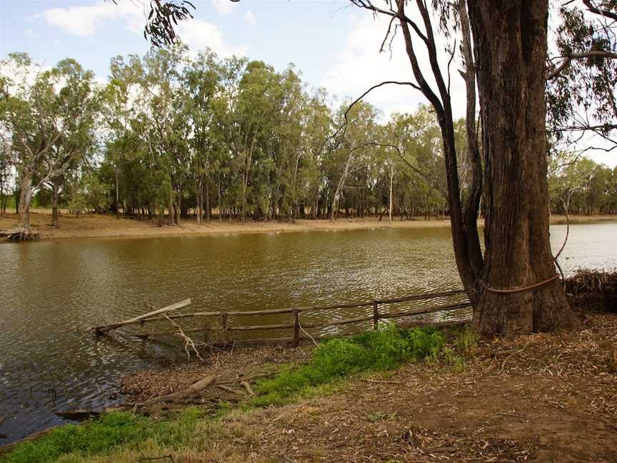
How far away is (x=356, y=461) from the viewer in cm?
371

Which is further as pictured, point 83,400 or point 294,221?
point 294,221

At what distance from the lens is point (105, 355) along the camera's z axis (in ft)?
32.2

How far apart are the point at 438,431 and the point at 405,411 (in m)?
0.67

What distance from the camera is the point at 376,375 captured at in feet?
20.8

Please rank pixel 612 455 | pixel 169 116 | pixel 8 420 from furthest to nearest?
pixel 169 116 > pixel 8 420 > pixel 612 455

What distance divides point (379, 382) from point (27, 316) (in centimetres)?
1228

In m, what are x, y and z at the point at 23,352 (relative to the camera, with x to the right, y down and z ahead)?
(-6.93, 2.94, 9.95)

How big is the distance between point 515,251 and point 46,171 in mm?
47844

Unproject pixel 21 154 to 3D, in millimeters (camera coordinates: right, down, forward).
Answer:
(-27566, -7381, 39375)

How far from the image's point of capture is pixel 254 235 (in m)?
43.4

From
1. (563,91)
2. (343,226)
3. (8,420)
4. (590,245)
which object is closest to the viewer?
(8,420)

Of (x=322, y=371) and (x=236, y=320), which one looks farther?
(x=236, y=320)

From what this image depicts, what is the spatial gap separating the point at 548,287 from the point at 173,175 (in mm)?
45971

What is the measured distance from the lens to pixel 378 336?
7938 millimetres

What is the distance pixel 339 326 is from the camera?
1101 cm

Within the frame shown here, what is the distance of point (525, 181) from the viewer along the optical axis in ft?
20.5

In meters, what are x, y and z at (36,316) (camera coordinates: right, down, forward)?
(-8.68, 2.70, 13.05)

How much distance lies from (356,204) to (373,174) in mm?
14157

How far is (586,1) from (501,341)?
7899 mm

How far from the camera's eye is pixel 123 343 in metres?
10.6

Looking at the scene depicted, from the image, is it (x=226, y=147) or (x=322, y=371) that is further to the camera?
(x=226, y=147)

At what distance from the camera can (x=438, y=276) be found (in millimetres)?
18344
